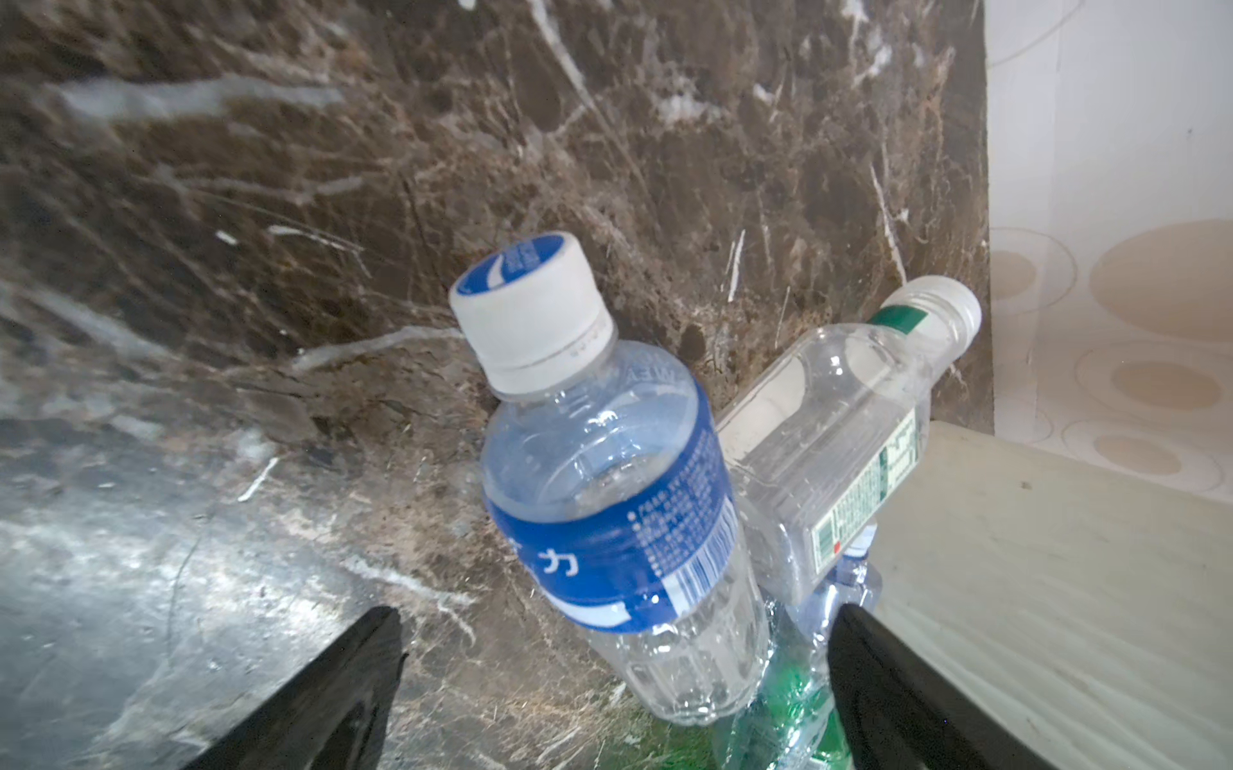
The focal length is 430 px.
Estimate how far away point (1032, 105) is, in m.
0.27
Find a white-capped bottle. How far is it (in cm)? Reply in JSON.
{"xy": [605, 474], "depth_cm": 9.1}
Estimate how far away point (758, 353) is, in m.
0.20
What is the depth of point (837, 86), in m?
0.17
